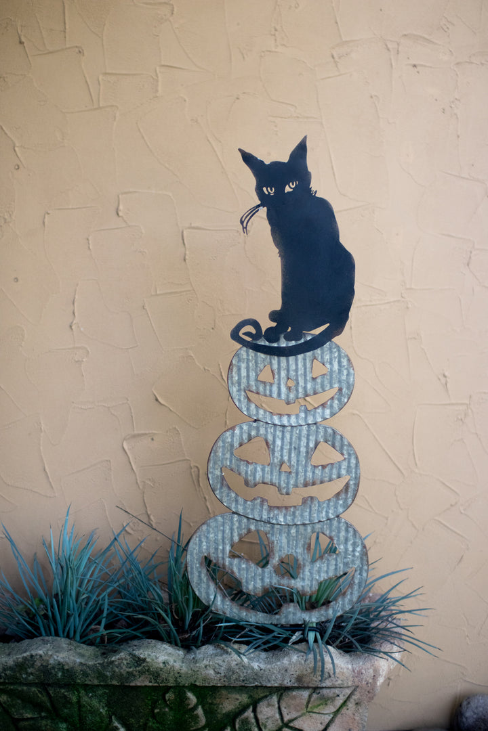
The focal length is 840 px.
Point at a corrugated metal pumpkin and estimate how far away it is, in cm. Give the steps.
Pixel: (269, 576)
Edges: (187, 563), (366, 568)
Span in the image = sqrt((366 - 187)**2 + (568 - 563)**2) = 179 px
Physical span ~ 29.5 cm
Depth = focal length * physical span / span in the image = 840 * 29.5 / 179 = 138.4 cm
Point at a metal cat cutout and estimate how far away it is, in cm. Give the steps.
Pixel: (298, 259)
Edges: (296, 145), (307, 352)
Span in the image = sqrt((307 - 296)**2 + (352 - 145)**2) = 207 px
Physical span ~ 33.7 cm
Depth = focal length * physical span / span in the image = 840 * 33.7 / 207 = 136.8 cm
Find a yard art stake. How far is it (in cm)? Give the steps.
Pixel: (290, 426)
Edges: (275, 623), (304, 137)
Span in the image = sqrt((304 - 275)**2 + (623 - 137)**2) = 487 px
Physical span ~ 80.7 cm
Depth = focal length * physical span / span in the image = 840 * 80.7 / 487 = 139.2 cm
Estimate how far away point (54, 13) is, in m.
1.561
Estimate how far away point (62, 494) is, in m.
1.585
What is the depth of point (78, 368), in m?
1.582
